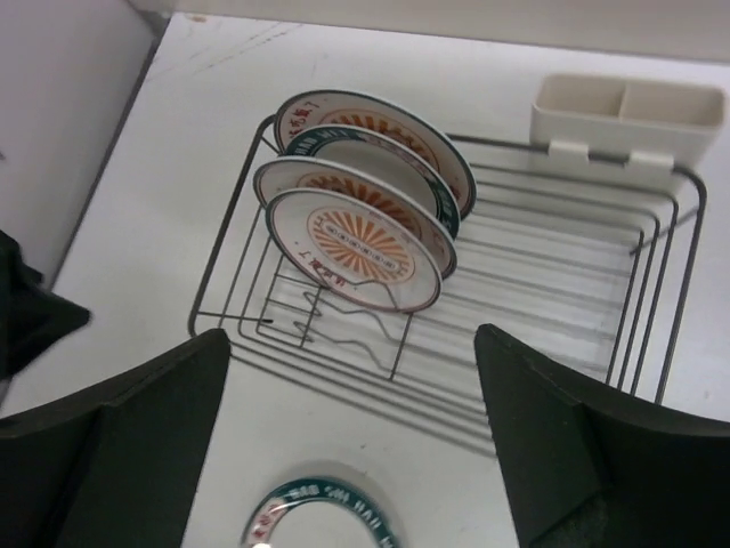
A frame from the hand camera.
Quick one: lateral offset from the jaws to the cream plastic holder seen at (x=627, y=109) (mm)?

205 mm to the right to line up with the cream plastic holder seen at (x=627, y=109).

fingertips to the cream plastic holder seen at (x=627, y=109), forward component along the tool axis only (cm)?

About 23.4 cm.

